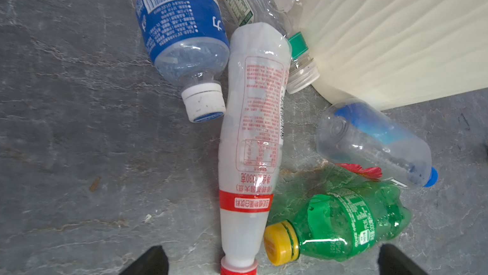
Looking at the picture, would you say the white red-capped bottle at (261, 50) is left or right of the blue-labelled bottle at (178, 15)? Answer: Right.
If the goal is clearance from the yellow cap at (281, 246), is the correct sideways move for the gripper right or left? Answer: Left.
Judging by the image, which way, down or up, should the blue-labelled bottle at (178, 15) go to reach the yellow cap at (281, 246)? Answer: Down.
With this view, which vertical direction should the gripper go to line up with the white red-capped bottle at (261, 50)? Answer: Up.
